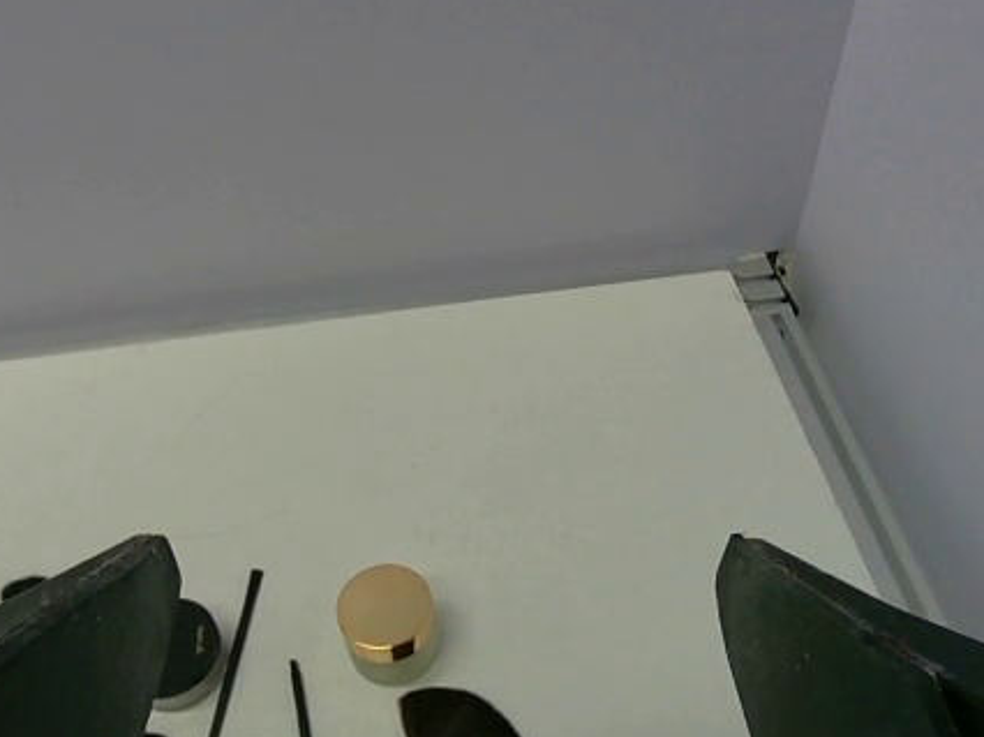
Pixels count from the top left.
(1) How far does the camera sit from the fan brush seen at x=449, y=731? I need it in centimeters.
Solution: I'd say 50.7cm.
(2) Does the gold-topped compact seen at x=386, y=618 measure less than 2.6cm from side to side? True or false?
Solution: false
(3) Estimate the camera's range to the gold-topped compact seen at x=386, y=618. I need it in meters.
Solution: It's 0.512m away.
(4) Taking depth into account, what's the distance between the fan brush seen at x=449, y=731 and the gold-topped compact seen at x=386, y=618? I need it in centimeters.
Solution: About 7.2cm.
